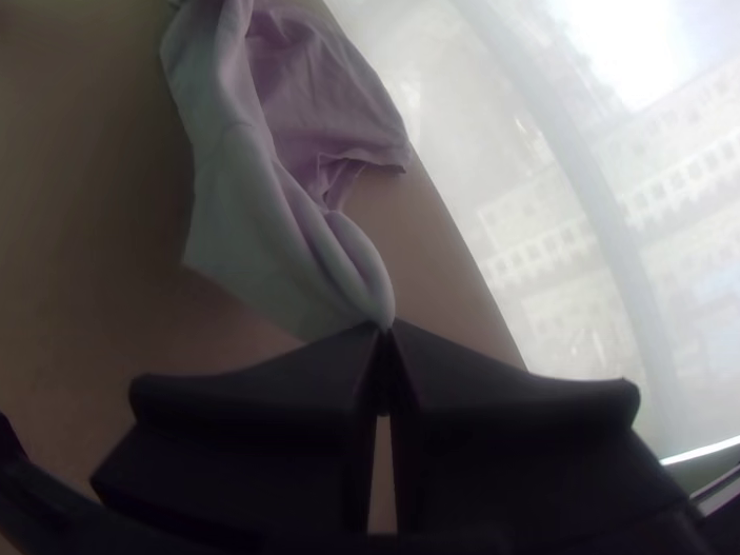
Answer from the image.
**What's the camera depth reading for pixel column 154, row 330?**
Around 23.3 cm.

**I'd like the distance from the camera to pixel column 425, row 197.**
Around 49.7 cm.

**From this vantage point, how far off is pixel column 442, row 235?**
Around 49.2 cm.

